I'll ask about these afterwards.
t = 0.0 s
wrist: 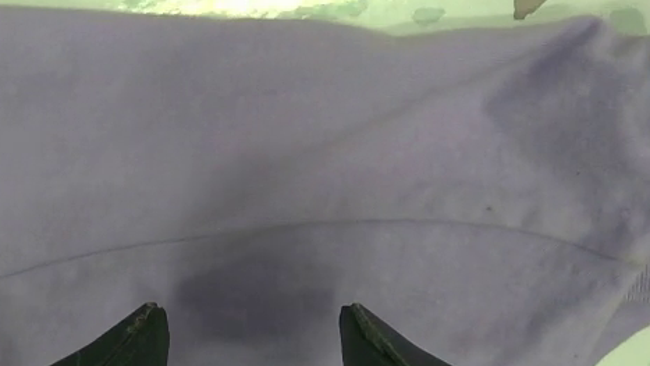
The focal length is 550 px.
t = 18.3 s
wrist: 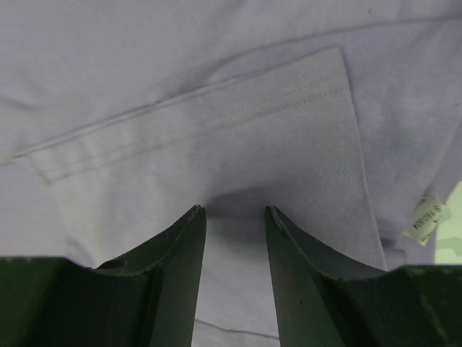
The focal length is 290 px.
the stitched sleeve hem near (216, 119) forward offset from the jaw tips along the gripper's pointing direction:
4.8 cm
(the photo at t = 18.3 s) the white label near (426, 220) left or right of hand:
right
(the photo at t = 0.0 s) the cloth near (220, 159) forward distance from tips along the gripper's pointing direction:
3.5 cm
